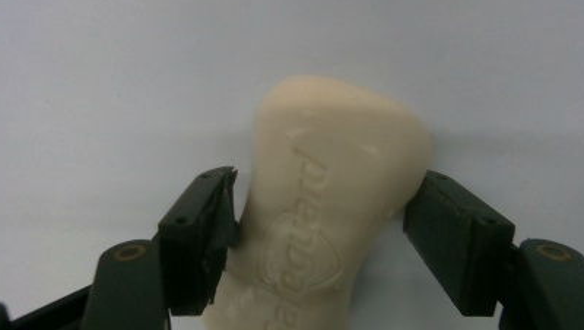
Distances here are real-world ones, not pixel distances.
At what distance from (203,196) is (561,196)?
0.12 metres

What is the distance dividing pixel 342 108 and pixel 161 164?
0.08 meters

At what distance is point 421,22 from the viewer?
100mm

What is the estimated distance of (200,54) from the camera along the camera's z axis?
0.366 ft

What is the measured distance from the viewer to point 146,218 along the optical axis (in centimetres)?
12.9

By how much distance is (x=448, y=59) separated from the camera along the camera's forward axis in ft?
0.33

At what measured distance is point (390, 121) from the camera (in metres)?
0.08

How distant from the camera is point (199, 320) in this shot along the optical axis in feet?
0.43

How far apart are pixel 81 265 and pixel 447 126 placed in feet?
0.53

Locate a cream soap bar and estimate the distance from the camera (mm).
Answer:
(326, 218), 73 mm

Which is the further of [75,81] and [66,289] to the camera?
[66,289]

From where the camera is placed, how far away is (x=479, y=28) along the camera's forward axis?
0.10 m

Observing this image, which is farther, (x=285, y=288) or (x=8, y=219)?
(x=8, y=219)

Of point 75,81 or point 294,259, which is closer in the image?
point 294,259

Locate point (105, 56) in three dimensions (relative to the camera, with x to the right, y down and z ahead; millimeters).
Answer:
(-68, -40, 116)

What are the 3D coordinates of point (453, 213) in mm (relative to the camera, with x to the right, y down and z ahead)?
(37, 11, 73)

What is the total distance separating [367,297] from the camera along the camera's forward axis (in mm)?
124
